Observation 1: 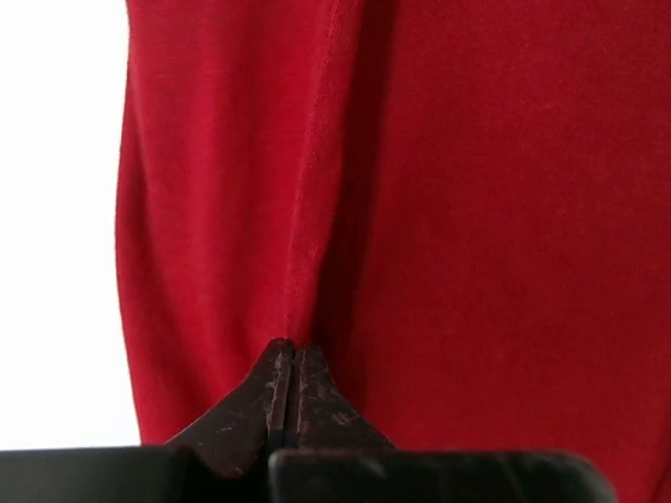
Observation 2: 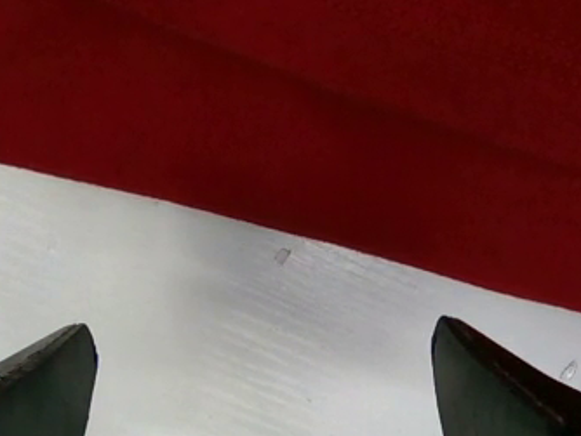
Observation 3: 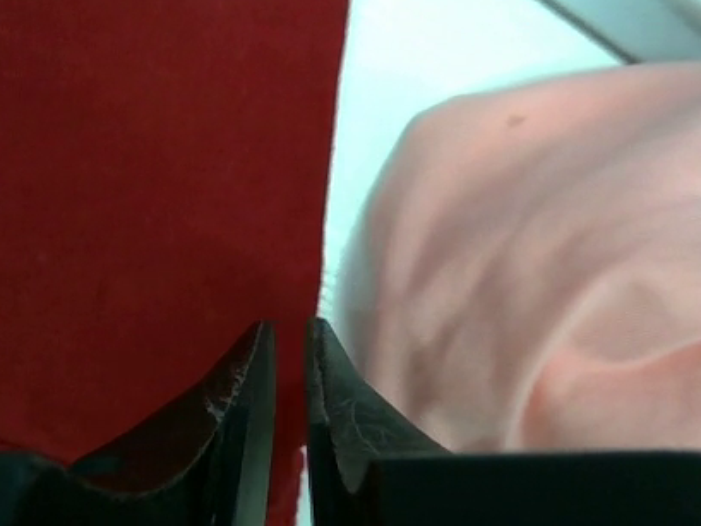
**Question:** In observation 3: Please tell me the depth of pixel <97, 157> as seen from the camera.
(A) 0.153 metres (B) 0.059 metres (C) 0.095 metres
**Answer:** (A)

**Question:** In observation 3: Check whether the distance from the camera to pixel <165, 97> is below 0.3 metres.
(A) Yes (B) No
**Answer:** (A)

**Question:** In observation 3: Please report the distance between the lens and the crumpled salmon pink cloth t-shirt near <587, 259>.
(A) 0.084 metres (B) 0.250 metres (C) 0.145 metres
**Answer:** (C)

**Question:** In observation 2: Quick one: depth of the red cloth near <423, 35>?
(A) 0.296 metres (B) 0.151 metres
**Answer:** (B)

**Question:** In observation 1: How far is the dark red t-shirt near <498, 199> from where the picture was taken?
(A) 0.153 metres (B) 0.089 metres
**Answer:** (A)

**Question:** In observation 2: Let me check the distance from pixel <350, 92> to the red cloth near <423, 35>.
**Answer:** 0.020 metres

